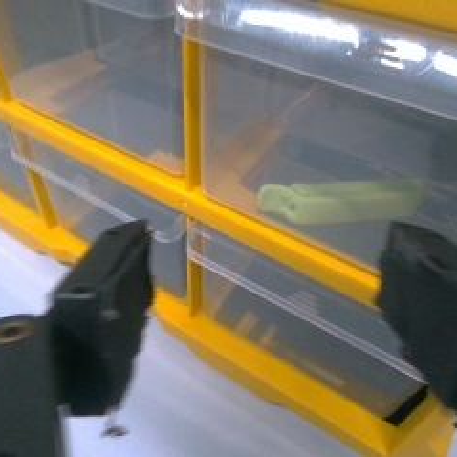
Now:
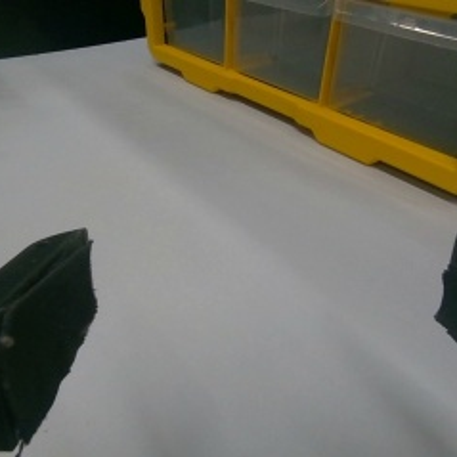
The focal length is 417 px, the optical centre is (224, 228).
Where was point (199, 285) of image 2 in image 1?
out of view
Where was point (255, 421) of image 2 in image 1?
out of view
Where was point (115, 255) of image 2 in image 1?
out of view
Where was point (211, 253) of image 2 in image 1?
out of view
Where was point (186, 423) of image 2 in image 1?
out of view
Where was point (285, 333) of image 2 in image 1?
out of view
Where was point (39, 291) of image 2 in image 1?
on the gripper
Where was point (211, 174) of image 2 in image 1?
out of view
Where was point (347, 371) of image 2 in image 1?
out of view
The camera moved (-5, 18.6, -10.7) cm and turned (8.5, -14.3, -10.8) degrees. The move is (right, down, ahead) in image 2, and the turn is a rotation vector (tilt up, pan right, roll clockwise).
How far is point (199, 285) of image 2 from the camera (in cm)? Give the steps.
Same point in image 1: out of view, so can't triangulate
Depth ≈ 21.1 cm
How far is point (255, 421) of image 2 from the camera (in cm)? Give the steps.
Same point in image 1: out of view, so can't triangulate
Depth ≈ 15.6 cm
